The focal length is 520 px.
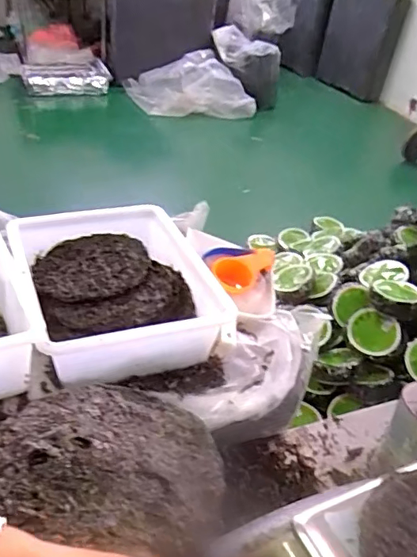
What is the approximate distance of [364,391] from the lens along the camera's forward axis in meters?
1.704

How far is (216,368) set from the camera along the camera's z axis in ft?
2.582

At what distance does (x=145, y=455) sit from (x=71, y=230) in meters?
0.584

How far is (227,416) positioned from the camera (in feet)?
2.490

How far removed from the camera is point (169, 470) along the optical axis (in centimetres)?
44.0

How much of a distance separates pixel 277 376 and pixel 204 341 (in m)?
0.142

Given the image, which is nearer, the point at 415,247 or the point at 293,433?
the point at 293,433

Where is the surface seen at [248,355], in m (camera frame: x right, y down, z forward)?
(0.062, 0.125, 0.820)

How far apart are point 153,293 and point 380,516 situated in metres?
0.469

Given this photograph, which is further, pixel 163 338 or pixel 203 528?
pixel 163 338

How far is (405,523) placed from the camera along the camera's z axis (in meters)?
0.459

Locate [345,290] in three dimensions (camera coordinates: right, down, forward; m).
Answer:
(0.476, 0.048, 1.842)

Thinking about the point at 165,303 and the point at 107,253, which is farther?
the point at 107,253

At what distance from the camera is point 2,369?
2.060ft

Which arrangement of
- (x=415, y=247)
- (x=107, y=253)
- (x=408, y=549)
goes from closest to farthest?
(x=408, y=549) < (x=107, y=253) < (x=415, y=247)

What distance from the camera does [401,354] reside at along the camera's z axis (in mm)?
1740

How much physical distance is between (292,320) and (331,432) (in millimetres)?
229

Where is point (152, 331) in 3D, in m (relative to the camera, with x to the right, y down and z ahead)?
(-0.077, 0.073, 0.689)

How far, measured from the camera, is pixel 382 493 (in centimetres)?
47.8

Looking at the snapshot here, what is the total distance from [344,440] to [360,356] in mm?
758

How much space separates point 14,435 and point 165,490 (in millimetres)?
142

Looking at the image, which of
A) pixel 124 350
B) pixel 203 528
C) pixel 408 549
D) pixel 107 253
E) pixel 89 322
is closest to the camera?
pixel 203 528

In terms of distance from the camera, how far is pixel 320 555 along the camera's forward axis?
454 mm
